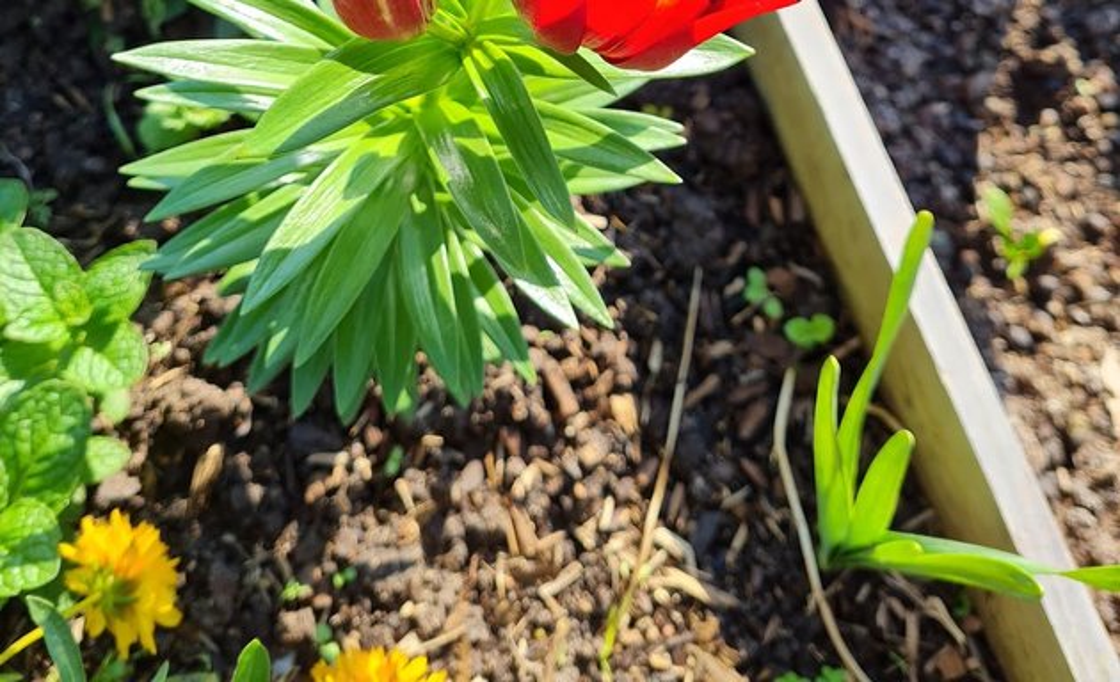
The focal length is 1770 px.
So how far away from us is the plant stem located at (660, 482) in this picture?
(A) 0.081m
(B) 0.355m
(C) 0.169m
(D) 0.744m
D
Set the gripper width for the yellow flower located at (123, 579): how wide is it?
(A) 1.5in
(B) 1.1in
A
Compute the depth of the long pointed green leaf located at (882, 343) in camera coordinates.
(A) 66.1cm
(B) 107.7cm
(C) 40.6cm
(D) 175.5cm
A
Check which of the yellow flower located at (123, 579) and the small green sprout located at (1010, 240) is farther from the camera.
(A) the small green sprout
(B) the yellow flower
A
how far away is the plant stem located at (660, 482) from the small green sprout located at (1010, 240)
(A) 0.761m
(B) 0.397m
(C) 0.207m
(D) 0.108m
C
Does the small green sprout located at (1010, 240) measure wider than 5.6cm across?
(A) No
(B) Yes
A
